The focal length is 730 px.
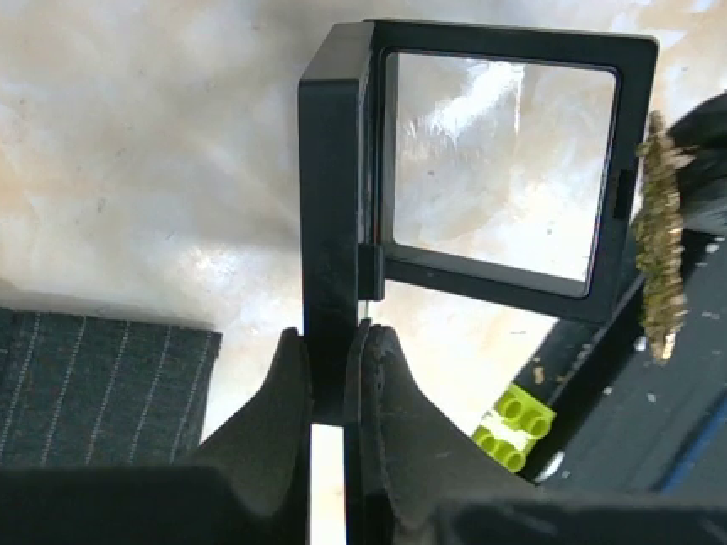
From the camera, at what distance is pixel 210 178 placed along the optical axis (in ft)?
0.639

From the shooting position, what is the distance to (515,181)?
23.8cm

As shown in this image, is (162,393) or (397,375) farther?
(162,393)

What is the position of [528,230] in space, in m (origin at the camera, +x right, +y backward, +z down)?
(0.055, -0.246, -0.014)

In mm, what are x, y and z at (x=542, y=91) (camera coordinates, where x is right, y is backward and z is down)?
(57, -232, -58)

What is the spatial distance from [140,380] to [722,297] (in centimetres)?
22.8

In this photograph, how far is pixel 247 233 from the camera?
0.669 feet

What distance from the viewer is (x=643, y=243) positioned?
115mm

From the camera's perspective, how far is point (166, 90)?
183 millimetres

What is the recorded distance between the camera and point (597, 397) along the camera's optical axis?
286 millimetres

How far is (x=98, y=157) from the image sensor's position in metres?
0.181

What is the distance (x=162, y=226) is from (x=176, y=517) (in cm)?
16.8

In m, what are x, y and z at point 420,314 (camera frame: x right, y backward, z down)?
(0.018, -0.238, 0.014)

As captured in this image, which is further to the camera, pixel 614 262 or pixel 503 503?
pixel 614 262

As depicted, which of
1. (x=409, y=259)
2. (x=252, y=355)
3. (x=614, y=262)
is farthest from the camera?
(x=252, y=355)

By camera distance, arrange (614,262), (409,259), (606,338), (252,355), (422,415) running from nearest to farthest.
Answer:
(422,415)
(614,262)
(409,259)
(252,355)
(606,338)

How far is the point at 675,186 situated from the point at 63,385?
0.152 meters

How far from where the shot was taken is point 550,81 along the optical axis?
0.762 feet

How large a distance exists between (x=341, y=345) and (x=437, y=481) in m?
0.059

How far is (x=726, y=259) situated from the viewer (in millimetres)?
290

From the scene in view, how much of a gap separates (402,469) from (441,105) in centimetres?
15.7

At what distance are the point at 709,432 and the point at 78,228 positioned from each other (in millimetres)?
266
